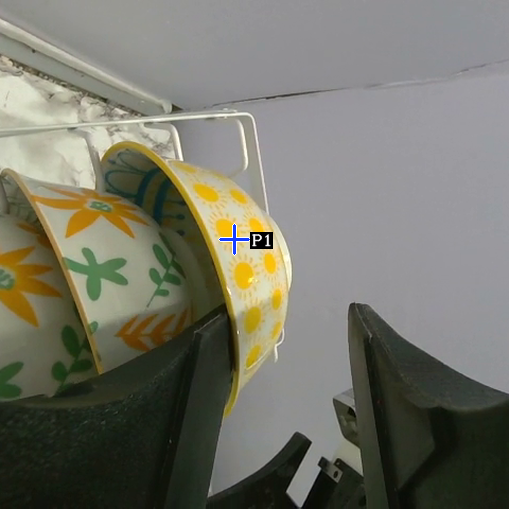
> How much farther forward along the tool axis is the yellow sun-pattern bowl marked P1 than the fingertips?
1.7 cm.
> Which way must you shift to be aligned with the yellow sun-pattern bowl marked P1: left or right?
Left.
